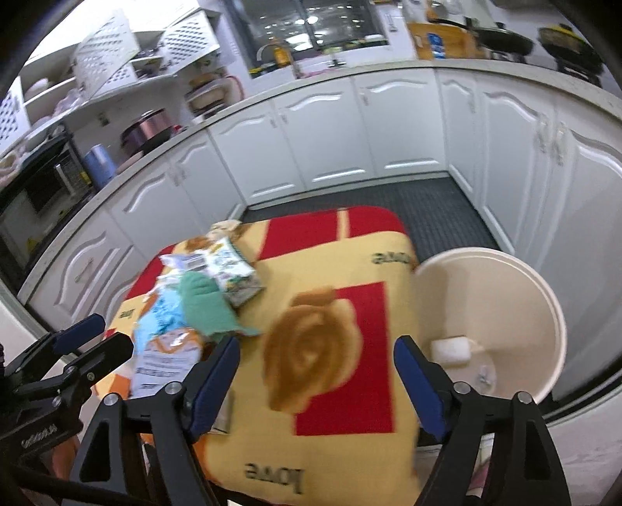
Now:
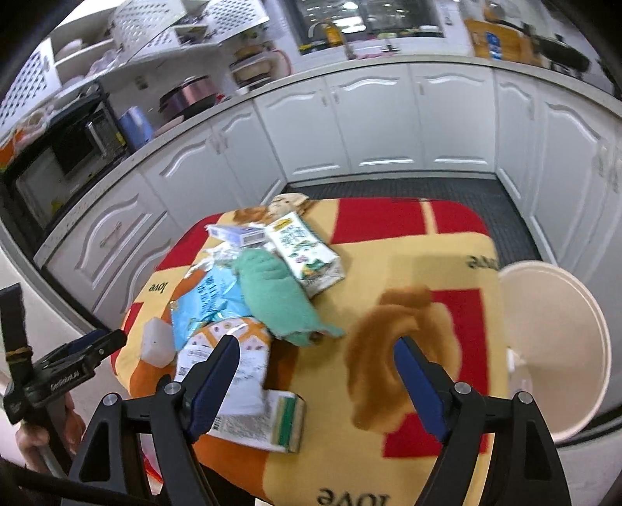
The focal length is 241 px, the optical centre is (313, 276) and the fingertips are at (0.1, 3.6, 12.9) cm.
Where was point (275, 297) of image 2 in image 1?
[202, 308]
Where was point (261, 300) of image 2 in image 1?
[192, 311]
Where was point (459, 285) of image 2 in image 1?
[363, 280]
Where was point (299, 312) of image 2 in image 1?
[220, 318]
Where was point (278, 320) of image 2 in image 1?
[204, 325]
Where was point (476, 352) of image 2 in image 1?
[376, 339]
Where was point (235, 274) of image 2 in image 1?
[179, 294]
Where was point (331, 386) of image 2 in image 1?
[251, 376]
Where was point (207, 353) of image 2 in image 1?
[159, 356]
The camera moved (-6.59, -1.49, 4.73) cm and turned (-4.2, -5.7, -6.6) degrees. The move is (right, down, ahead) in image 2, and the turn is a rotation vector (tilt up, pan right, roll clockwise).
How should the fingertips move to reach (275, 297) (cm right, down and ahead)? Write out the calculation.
Same point in image 1: (202, 308)
Lens distortion: too large to triangulate
Depth by eye ~ 21.2 cm
Right of the camera = (x - centre x) * depth / focal length = (275 - 313) * 21.2 / 241 = -3.3 cm
Down from the camera = (y - centre y) * depth / focal length = (297 - 276) * 21.2 / 241 = 1.8 cm
From the fingertips = (right, down, depth) - fingertips = (-3.3, 1.8, 21.2) - (0.1, 3.6, 12.9) = (-3.4, -1.8, 8.3) cm
If I closed now, would that point be between the fingertips? no
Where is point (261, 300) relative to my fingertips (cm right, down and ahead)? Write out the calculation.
Same point in image 1: (192, 311)
Lens distortion: too large to triangulate
Depth by eye ~ 21.4 cm
Right of the camera = (x - centre x) * depth / focal length = (261 - 313) * 21.4 / 241 = -4.6 cm
Down from the camera = (y - centre y) * depth / focal length = (300 - 276) * 21.4 / 241 = 2.1 cm
From the fingertips = (right, down, depth) - fingertips = (-4.6, 2.1, 21.4) - (0.1, 3.6, 12.9) = (-4.7, -1.5, 8.5) cm
If I closed now, would that point be between the fingertips? no
